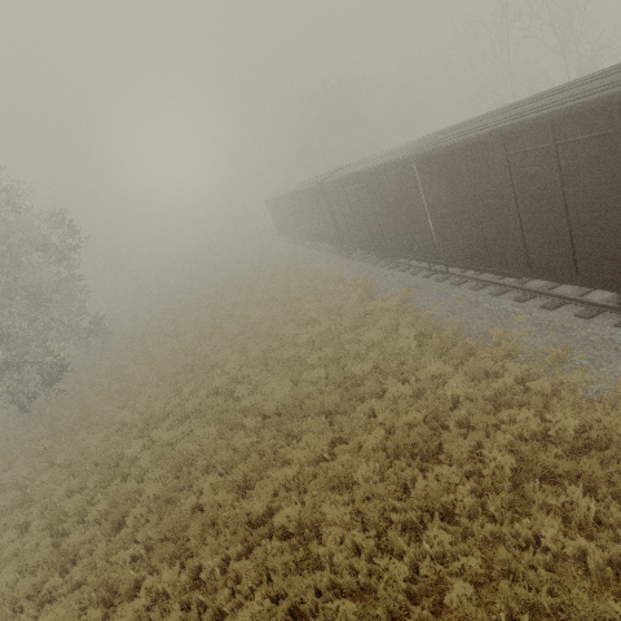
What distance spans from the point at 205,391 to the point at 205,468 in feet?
14.5

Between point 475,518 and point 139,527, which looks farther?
point 139,527

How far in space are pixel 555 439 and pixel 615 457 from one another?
3.61 ft

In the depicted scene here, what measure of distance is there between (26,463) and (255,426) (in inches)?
425

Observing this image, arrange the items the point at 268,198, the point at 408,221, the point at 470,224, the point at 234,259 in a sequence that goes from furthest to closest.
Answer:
the point at 234,259 → the point at 268,198 → the point at 408,221 → the point at 470,224

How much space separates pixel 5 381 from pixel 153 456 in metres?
11.2

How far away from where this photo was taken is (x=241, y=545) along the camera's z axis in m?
7.83

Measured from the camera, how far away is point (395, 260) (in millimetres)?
20585

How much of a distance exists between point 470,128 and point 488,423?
299 inches

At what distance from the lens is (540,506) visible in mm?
6840

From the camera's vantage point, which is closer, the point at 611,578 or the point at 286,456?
the point at 611,578

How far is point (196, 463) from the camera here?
11136 millimetres

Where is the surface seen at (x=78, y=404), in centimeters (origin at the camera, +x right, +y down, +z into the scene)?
(-1167, 471, 1945)

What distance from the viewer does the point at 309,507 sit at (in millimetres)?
8184

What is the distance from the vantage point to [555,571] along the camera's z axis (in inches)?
237

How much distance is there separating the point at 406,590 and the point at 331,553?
151cm

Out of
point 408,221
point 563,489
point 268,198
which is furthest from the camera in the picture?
point 268,198

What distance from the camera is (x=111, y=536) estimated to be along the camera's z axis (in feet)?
31.5

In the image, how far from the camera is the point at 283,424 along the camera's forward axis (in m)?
11.3

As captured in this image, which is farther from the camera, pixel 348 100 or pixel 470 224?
pixel 348 100

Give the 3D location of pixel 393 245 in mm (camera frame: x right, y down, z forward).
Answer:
(3316, -2619, 17583)

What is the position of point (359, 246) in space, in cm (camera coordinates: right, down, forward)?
(233, -317, 2150)
